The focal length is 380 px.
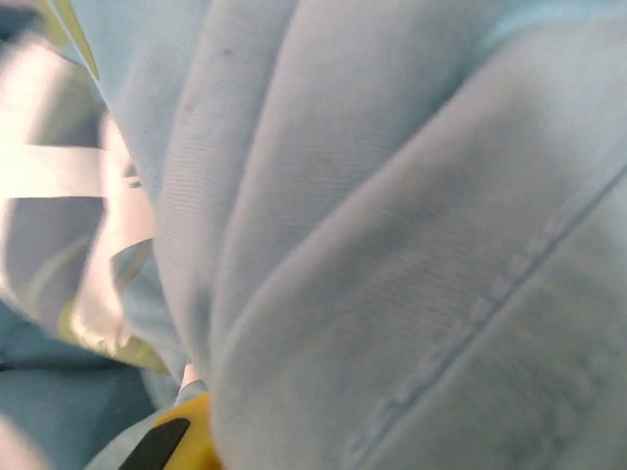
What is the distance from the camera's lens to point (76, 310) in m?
0.14

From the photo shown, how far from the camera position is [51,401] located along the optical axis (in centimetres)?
14.3

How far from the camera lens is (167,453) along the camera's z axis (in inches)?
2.14

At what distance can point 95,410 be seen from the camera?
0.14m

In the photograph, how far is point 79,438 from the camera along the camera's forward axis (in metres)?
0.14

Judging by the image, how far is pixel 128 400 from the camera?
0.15 m

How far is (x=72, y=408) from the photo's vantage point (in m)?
0.14
